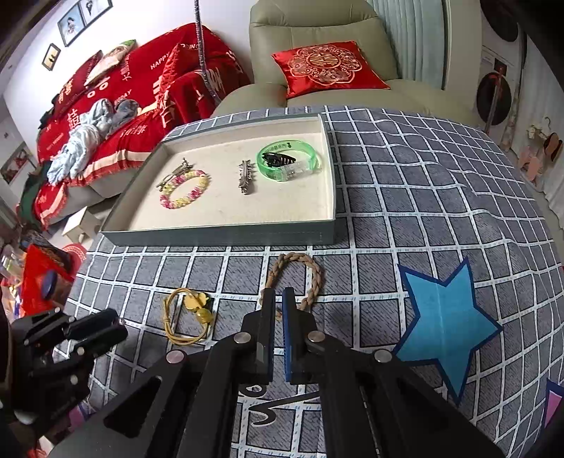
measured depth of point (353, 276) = 17.1 centimeters
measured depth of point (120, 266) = 22.7 centimeters
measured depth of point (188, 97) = 67.2 centimeters
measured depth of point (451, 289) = 14.3 centimeters
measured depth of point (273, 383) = 13.5 centimeters
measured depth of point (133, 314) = 18.4 centimeters
